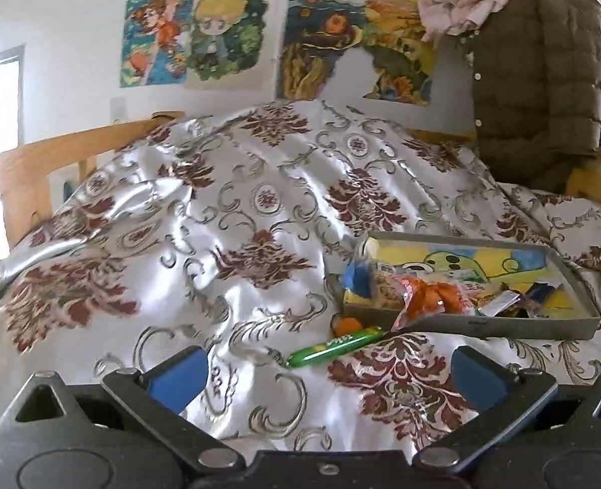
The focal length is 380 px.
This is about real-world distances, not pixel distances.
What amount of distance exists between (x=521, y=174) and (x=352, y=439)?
0.887m

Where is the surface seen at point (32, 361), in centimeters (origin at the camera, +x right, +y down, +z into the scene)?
(-21.1, 8.7, 22.9)

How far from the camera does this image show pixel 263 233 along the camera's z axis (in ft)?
2.123

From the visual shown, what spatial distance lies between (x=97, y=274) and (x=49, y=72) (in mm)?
1253

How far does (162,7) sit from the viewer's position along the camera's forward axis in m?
1.053

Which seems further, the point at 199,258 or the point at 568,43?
the point at 568,43

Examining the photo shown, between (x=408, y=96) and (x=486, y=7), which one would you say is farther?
(x=408, y=96)

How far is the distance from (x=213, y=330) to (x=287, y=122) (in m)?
0.688

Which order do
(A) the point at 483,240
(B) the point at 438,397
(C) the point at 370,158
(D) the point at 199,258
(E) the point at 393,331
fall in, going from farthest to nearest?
(C) the point at 370,158 > (A) the point at 483,240 > (D) the point at 199,258 > (E) the point at 393,331 > (B) the point at 438,397

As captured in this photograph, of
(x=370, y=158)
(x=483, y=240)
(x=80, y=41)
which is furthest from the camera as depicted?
(x=80, y=41)

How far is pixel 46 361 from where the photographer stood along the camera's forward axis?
0.756 ft

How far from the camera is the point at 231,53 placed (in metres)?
1.132

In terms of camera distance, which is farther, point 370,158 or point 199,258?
point 370,158

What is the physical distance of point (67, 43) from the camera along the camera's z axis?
1.059 metres

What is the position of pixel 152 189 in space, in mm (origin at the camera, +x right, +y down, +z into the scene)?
(-255, -95, 610)

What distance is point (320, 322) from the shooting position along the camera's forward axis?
1.465 ft

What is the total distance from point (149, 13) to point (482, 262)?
127.8 centimetres

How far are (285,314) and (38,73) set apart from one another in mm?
1414

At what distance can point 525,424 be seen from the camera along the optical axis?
0.210 ft

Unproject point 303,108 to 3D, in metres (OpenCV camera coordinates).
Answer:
(0.003, -0.353, 0.933)

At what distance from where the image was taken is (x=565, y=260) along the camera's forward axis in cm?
58.1

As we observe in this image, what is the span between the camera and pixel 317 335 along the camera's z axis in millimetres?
432

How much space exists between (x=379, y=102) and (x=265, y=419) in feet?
3.806
